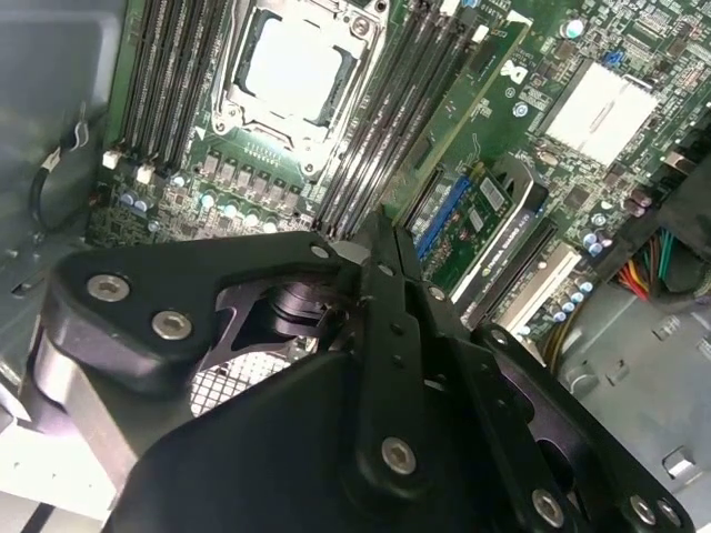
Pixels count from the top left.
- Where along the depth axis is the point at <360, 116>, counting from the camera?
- Roughly 248 millimeters from the viewpoint.
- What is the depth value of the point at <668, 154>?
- Roughly 252 millimeters.
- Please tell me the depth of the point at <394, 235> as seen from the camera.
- I'd estimate 159 millimeters.
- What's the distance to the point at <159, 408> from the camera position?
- The point at <159, 408> sits about 70 millimeters away.
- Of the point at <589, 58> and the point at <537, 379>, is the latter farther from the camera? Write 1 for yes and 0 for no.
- 0
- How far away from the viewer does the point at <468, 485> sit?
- 73 millimeters or so.
